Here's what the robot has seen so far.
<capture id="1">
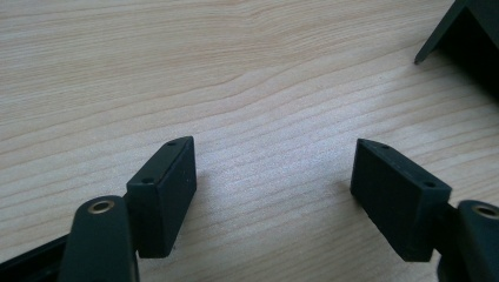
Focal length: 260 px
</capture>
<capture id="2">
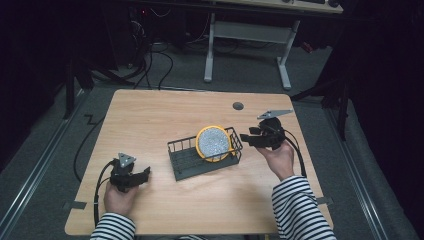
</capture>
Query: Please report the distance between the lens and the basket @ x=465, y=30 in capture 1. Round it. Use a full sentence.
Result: The distance from the camera to the basket @ x=465, y=30 in capture 1 comes out to 15 cm.
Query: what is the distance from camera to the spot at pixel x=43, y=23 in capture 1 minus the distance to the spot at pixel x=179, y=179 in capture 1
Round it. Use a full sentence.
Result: From the camera, the spot at pixel x=43, y=23 in capture 1 is more distant than the spot at pixel x=179, y=179 in capture 1 by 8 cm.
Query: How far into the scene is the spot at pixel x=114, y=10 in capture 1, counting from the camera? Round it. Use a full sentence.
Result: In camera coordinates, the spot at pixel x=114, y=10 in capture 1 has a depth of 16 cm.
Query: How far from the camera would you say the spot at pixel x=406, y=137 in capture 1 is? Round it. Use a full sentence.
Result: The camera sees the spot at pixel x=406, y=137 in capture 1 at a depth of 12 cm.
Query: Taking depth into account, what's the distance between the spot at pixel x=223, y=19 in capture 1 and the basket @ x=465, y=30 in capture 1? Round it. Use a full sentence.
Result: Measured point to point, the spot at pixel x=223, y=19 in capture 1 and the basket @ x=465, y=30 in capture 1 are 14 cm apart.
